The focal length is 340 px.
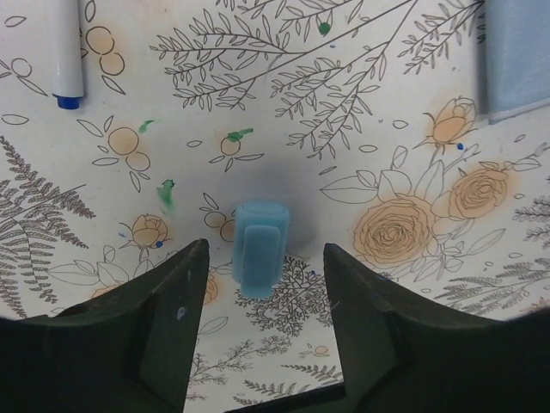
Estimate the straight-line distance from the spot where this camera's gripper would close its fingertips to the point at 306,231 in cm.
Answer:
2.4

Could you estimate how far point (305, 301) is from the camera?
0.185 metres

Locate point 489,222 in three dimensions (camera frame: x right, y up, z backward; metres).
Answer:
(0.107, -0.006, -0.162)

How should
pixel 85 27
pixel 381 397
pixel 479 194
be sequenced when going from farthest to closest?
pixel 479 194 > pixel 85 27 > pixel 381 397

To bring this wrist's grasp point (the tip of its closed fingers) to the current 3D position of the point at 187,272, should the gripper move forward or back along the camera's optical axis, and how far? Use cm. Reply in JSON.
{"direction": "back", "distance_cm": 3.6}

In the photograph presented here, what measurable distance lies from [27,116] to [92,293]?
0.094 metres

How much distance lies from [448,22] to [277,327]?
165 millimetres

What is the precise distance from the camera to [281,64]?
123 millimetres

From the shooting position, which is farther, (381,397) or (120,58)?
(120,58)

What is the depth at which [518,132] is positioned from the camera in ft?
0.455

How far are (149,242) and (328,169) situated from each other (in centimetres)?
9.1

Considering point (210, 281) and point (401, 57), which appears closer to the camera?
point (401, 57)

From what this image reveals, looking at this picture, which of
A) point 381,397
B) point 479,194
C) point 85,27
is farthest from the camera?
point 479,194

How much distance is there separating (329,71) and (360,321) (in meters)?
0.088

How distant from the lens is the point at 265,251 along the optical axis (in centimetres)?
13.8

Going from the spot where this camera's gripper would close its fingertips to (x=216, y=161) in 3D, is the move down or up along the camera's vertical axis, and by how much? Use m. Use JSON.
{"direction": "up", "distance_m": 0.038}

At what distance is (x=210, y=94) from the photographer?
0.127m

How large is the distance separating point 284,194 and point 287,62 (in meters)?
0.054

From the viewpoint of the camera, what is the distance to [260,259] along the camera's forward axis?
0.456ft

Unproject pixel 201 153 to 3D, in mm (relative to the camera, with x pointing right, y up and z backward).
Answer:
(-28, 23, -139)

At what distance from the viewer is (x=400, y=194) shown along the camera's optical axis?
0.152m

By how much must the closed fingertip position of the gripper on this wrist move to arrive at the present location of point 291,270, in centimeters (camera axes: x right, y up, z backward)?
(1.3, -1.3, -2.3)

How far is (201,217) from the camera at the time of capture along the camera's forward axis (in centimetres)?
15.5

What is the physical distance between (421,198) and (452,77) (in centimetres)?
5.2

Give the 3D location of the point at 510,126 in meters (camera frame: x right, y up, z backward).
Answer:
(0.100, 0.034, -0.137)

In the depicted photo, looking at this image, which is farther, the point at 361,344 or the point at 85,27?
the point at 85,27

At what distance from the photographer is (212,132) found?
0.135 m
